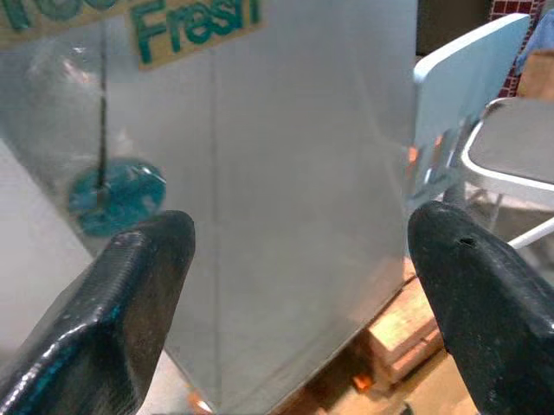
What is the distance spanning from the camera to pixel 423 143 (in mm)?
718

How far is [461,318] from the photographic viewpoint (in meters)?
0.075

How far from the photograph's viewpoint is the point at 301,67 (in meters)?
0.338

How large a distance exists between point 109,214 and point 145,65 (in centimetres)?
11.8

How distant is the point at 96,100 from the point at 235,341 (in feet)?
1.095

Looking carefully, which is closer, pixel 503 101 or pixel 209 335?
pixel 209 335

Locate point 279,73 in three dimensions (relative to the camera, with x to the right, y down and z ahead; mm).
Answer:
(-1, -124, 325)

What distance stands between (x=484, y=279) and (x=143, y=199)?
0.271 metres

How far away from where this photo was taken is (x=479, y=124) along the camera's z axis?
826 millimetres

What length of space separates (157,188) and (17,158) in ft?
0.318

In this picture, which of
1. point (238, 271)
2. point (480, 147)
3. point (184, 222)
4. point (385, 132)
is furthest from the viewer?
point (480, 147)

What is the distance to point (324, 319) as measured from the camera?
1.891ft

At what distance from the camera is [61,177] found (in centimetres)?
24.8

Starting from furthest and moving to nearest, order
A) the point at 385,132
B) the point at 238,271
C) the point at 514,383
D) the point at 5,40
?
the point at 385,132
the point at 238,271
the point at 5,40
the point at 514,383

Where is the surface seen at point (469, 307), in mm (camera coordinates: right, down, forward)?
(39, 21, 72)

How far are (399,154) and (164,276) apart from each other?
1.645 feet

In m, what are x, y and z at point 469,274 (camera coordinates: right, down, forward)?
(0.039, 0.014, 0.071)

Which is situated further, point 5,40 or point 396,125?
point 396,125

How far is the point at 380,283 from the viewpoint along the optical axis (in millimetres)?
668

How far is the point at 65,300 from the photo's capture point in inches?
2.38

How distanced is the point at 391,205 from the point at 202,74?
397 millimetres

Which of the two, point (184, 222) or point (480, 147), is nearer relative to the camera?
point (184, 222)

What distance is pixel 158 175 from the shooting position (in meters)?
0.290
